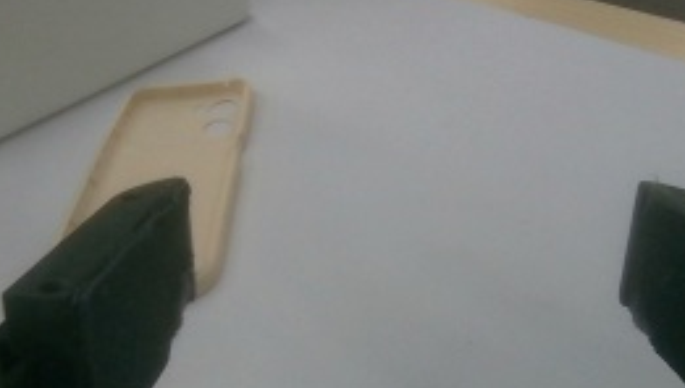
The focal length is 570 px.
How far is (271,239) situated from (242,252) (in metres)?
0.015

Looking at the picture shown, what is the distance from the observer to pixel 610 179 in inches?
11.25

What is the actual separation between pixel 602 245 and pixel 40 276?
243mm

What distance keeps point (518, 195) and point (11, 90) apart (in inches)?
11.78

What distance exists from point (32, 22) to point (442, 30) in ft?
0.882

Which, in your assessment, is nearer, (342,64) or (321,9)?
(342,64)

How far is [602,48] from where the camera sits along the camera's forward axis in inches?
14.87

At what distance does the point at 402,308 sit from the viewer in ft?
0.796

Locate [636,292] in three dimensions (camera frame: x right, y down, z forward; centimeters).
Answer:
(4.9, 1.6, 9.4)

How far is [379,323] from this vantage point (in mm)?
238

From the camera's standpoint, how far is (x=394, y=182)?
30.0 cm

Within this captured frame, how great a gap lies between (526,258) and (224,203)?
149mm

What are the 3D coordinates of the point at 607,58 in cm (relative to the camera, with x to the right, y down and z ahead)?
(17.5, -8.9, 36.8)

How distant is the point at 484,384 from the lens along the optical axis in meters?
0.215

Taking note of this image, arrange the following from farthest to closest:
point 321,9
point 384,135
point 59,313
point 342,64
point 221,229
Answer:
point 321,9
point 342,64
point 384,135
point 221,229
point 59,313

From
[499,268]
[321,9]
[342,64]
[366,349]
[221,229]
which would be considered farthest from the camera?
[321,9]

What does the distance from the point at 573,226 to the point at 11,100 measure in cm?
32.7

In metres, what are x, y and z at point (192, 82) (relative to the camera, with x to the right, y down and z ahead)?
(-0.098, -0.074, 0.375)

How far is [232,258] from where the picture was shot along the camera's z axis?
0.894 ft

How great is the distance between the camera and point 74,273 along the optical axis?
0.223ft

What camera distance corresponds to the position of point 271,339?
0.780 ft

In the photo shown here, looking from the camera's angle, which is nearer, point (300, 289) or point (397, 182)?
point (300, 289)

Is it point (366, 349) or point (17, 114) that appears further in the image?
point (17, 114)
